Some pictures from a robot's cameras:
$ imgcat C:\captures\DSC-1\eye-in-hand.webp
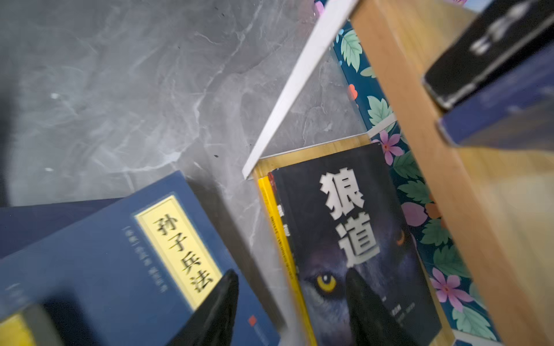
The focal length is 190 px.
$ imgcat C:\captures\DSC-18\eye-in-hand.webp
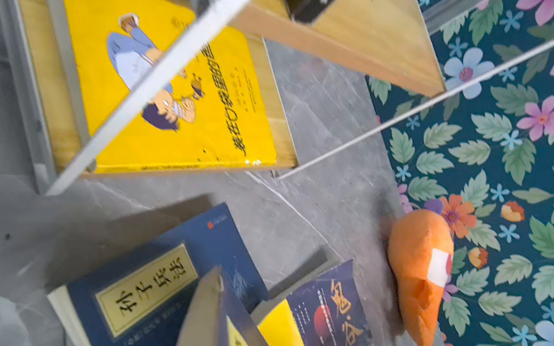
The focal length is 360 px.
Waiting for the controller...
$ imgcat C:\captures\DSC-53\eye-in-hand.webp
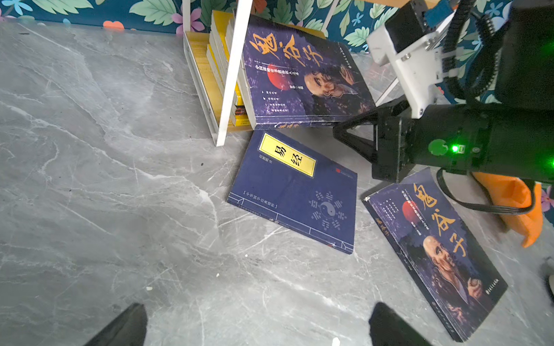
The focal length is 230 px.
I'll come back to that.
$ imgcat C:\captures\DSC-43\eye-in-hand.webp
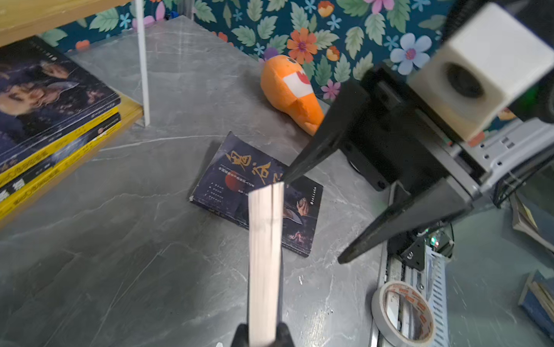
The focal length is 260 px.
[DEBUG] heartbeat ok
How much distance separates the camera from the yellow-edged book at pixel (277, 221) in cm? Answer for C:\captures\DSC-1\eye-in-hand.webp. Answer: 19.6 cm
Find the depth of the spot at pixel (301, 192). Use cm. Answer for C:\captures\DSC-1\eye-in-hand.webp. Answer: 20.0 cm
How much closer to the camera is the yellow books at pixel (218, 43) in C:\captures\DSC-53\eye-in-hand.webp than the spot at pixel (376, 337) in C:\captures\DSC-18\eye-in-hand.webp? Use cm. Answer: 21.3 cm
